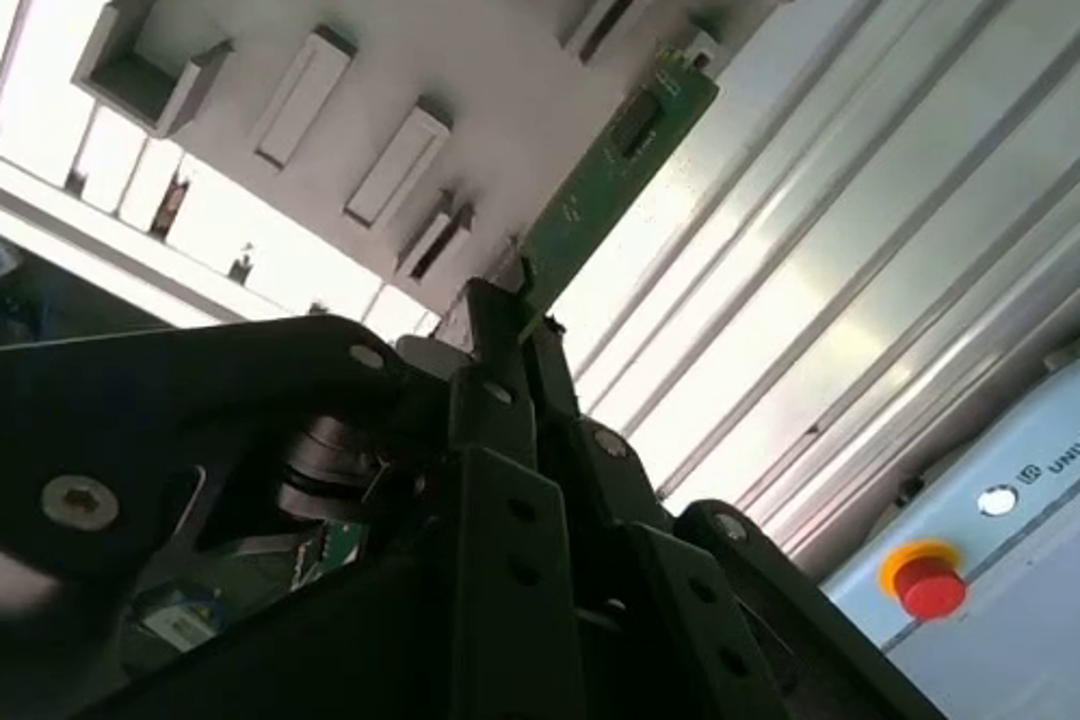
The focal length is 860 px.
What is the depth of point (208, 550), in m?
0.099
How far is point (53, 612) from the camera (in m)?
0.068
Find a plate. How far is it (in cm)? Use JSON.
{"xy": [470, 7], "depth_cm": 32.3}
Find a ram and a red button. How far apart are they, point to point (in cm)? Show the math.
Ram: at (611, 169), depth ≈ 16.0 cm
Red button: at (925, 582), depth ≈ 39.3 cm
Difference across the image ≈ 23.1 cm
Depth difference = 39.3 − 16.0 = 23.3 cm
Distance = √(difference across the image² + depth difference²) = √(23.1² + 23.3²) = 32.8 cm
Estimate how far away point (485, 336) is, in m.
0.138
